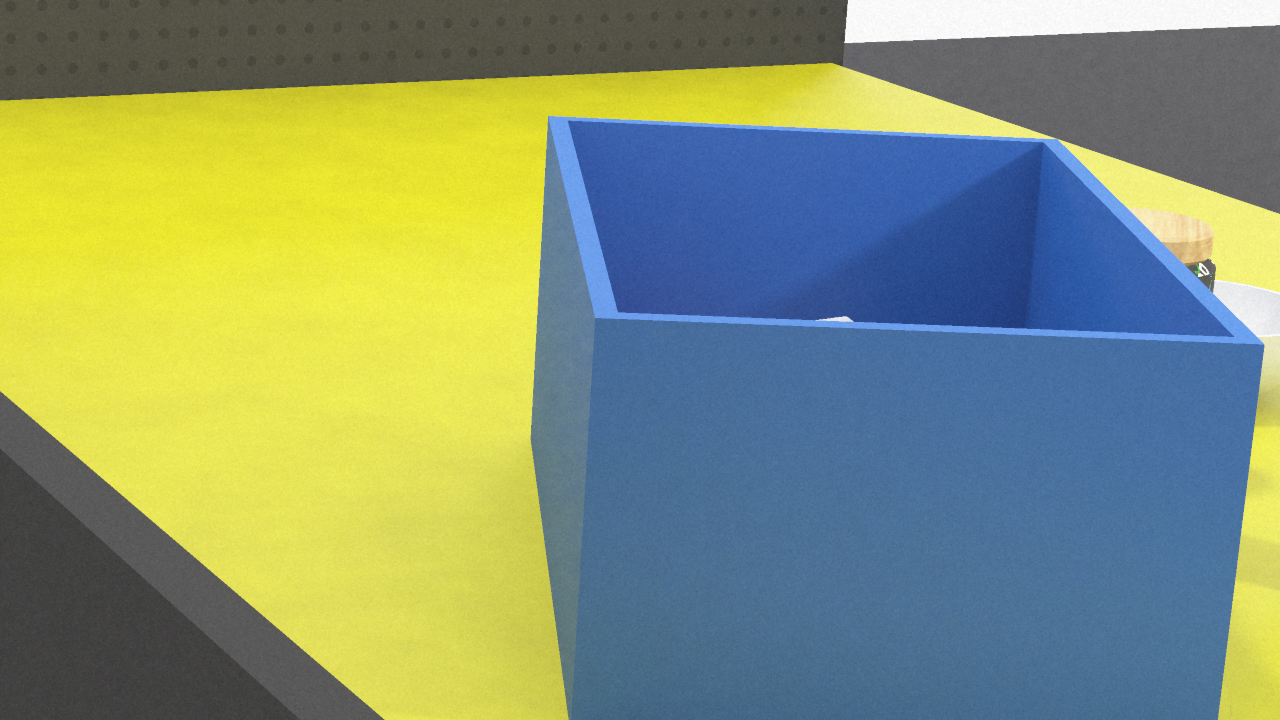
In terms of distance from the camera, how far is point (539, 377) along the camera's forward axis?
1.480 m

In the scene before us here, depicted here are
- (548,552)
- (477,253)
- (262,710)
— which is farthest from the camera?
(477,253)

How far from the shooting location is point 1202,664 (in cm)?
118.8

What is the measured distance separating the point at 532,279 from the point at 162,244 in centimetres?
23.7

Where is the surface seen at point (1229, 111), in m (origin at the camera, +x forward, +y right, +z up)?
(6.367, 1.261, 0.531)

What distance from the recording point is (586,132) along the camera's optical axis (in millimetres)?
1486

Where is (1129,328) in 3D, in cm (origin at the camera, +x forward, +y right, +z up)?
(132.1, 21.7, 1.4)

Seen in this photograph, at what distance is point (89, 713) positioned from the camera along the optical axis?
90.1 cm

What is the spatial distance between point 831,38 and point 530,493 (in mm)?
1261

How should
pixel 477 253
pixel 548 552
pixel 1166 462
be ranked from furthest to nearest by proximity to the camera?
pixel 477 253, pixel 548 552, pixel 1166 462

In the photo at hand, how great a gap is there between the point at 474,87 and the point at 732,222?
965 mm

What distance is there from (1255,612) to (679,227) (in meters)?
0.350

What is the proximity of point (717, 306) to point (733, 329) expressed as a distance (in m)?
0.383

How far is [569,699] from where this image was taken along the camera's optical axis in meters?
1.187

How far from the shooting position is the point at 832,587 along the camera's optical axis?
1167 mm

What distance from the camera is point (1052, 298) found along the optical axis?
1473mm

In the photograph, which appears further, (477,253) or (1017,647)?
(477,253)

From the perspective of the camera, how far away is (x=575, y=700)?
117.2 cm

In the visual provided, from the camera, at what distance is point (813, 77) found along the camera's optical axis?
2579mm

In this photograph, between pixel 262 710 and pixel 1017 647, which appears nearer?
pixel 262 710

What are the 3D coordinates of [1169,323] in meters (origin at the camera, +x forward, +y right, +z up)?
(1.256, 0.223, 0.015)

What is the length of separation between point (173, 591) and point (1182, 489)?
1.554 feet
